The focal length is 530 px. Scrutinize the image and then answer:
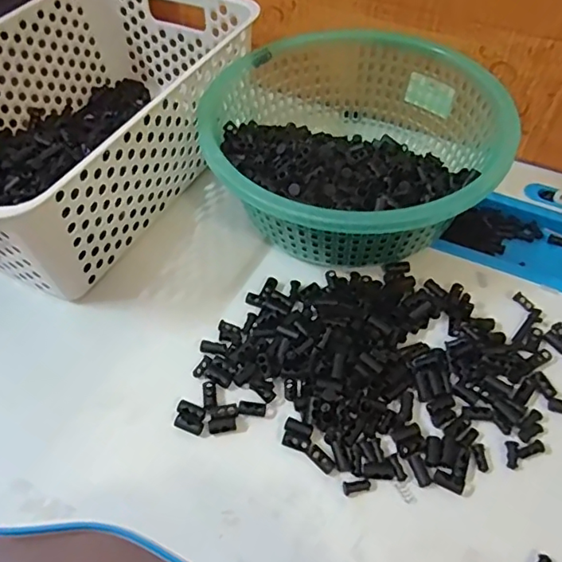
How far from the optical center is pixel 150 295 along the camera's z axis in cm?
41.0

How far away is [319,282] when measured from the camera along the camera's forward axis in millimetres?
409

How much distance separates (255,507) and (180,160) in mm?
279

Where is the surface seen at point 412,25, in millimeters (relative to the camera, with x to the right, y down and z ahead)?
(119, -230, 475)

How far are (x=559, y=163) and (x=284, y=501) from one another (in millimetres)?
404

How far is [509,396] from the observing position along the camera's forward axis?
352 mm

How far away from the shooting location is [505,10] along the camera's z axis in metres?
0.430

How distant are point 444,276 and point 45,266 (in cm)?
30.0

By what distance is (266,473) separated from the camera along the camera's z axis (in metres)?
0.326

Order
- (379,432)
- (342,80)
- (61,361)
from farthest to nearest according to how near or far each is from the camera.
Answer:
(342,80)
(61,361)
(379,432)

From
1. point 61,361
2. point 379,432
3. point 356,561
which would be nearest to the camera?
point 356,561

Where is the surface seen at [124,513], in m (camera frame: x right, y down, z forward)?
(-0.093, 0.139, 0.314)

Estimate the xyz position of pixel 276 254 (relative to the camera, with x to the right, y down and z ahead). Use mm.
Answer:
(-4, -22, 434)

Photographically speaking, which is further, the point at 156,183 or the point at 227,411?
the point at 156,183

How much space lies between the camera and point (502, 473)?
1.065 ft

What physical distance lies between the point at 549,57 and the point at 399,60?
4.94 inches

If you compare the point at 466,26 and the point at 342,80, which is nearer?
the point at 466,26

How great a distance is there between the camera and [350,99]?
0.525m

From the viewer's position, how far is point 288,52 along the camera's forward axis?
0.483 m

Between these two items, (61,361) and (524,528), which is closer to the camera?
(524,528)

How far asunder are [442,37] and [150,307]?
346 mm

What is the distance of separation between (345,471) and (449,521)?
2.54 inches

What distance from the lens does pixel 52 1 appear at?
19.84 inches
